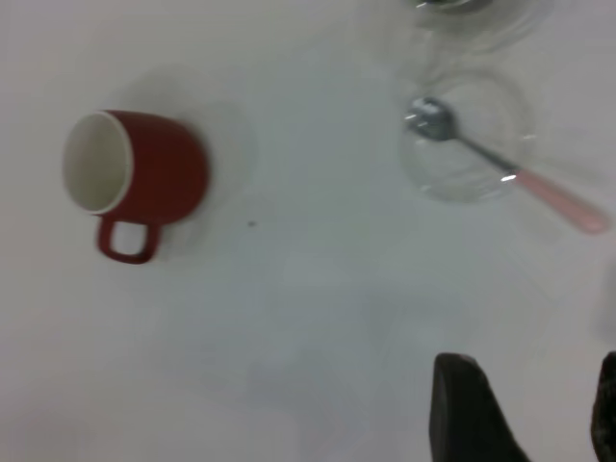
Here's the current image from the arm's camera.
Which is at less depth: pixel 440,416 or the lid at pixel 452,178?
pixel 440,416
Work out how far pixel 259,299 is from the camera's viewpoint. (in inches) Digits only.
18.6
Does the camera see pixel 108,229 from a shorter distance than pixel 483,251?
no
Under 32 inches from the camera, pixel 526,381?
yes
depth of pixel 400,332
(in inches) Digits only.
16.3
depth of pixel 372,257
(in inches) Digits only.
16.7
